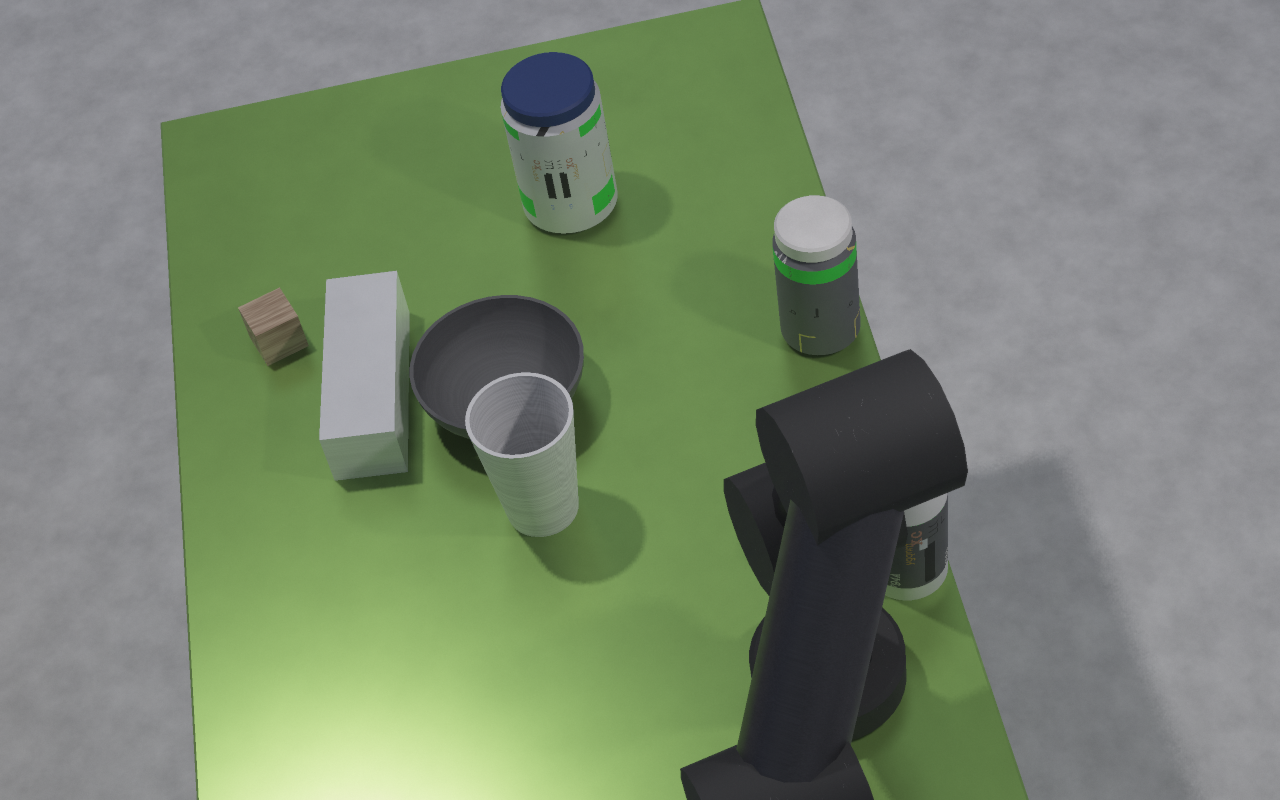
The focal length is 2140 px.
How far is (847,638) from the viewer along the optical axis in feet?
3.725

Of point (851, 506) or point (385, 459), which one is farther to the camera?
point (385, 459)

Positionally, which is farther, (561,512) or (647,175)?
(647,175)

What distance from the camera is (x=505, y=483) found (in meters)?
1.503

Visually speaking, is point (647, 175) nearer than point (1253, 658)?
Yes

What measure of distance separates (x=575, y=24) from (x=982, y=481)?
3.233 feet

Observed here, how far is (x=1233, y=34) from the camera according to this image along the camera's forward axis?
9.465ft

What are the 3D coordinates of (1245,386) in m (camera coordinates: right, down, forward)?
(0.712, -0.016, 2.514)

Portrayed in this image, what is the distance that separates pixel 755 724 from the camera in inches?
45.57

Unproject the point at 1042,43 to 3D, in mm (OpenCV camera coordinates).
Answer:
(549, -486, 2917)

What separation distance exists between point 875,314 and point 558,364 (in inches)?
41.97

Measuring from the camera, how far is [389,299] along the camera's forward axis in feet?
5.439

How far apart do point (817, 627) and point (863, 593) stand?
0.099ft

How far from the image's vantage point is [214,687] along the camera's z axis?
4.962 feet

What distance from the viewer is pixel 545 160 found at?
167.8cm

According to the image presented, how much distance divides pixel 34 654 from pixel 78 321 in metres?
0.514

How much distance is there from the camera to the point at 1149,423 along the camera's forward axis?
2.497 m
